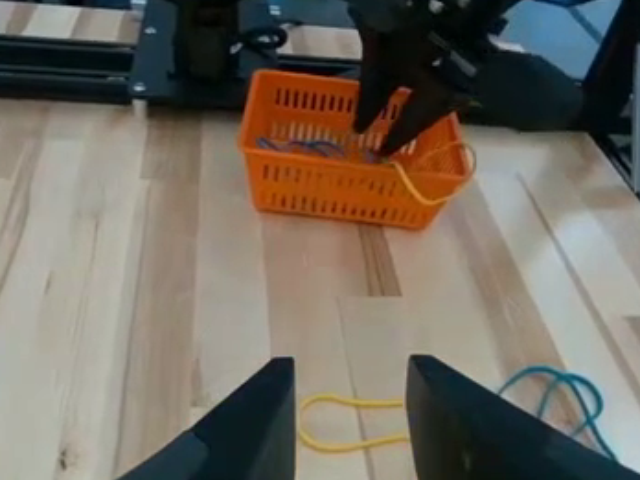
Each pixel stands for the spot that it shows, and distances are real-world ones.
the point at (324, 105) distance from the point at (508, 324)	22.1 cm
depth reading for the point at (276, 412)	7.9 cm
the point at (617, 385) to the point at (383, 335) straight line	14.2 cm
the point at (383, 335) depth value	35.8 cm
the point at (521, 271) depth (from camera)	42.0 cm
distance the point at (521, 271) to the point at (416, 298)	8.7 cm
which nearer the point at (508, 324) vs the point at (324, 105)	The point at (508, 324)
